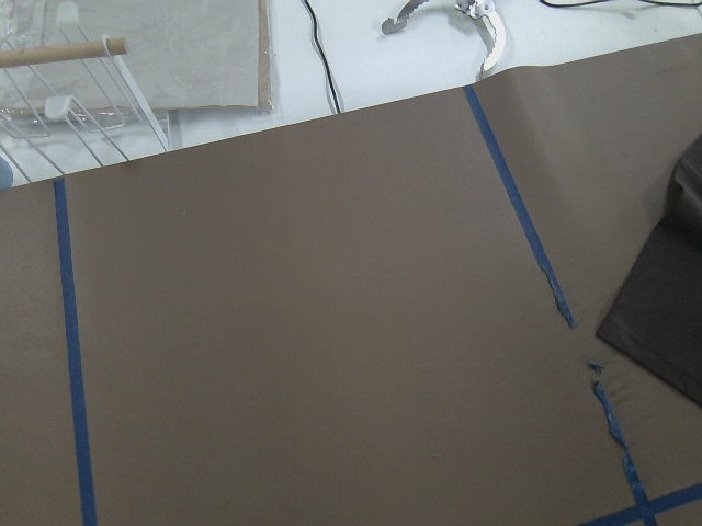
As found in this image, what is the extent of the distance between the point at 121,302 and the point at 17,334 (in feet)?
0.285

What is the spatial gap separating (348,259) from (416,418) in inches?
5.71

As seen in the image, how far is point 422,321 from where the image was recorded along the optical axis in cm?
43.2

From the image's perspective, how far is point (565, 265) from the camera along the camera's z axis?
45.1 centimetres

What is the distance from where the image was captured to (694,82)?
522 millimetres

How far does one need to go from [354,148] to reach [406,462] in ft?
0.928

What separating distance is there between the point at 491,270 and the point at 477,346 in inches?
2.76

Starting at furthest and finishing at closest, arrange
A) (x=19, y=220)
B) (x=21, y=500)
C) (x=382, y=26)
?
1. (x=382, y=26)
2. (x=19, y=220)
3. (x=21, y=500)

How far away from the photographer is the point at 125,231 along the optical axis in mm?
454

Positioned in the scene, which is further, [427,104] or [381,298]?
[427,104]

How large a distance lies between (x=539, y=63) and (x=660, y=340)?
393 millimetres

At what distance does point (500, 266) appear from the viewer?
45.0 cm

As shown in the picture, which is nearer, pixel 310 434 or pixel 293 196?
pixel 310 434

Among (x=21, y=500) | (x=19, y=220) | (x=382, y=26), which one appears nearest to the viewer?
(x=21, y=500)

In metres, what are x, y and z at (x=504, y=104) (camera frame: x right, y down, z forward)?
(0.151, -0.160, 0.506)

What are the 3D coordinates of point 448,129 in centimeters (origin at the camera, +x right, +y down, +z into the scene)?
(9.4, -13.2, 49.6)

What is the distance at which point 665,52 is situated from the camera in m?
0.534

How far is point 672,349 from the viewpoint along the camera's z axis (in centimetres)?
42.8

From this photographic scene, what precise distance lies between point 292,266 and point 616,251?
29.0 cm

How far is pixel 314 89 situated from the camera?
63.0cm

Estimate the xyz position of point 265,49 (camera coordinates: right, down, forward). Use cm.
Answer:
(-10.7, -27.1, 64.0)

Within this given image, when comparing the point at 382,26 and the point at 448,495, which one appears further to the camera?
the point at 382,26

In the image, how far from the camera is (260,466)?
39.2 centimetres
